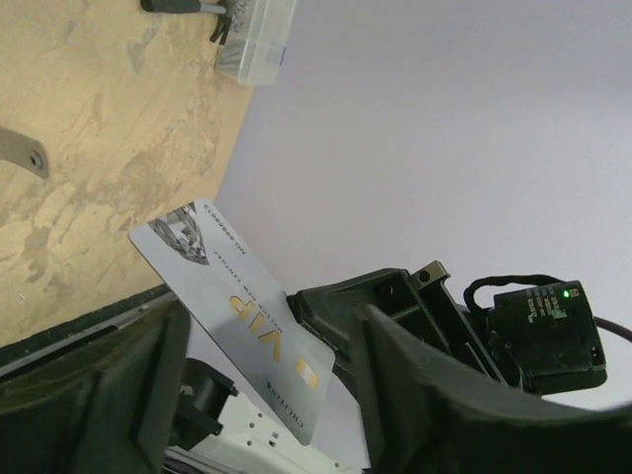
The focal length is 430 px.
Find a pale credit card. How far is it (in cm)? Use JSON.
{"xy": [196, 251], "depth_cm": 14.6}
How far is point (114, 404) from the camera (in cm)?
9.1
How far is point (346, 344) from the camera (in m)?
0.177
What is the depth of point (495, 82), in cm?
69.1
